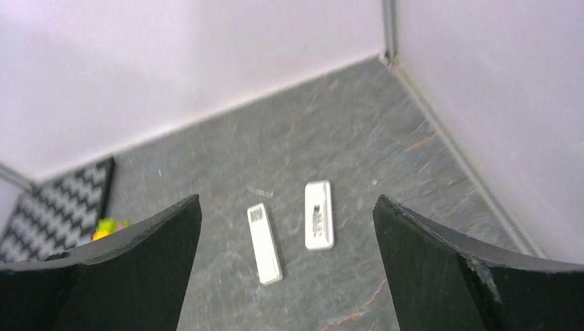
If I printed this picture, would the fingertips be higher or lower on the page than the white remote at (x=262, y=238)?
In the picture, the fingertips appear higher than the white remote at (x=262, y=238).
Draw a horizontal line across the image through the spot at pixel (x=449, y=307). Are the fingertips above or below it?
In the image, the fingertips are above the spot at pixel (x=449, y=307).
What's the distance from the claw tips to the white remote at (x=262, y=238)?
It's 0.407 meters.
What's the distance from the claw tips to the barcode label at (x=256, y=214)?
It's 0.436 meters.
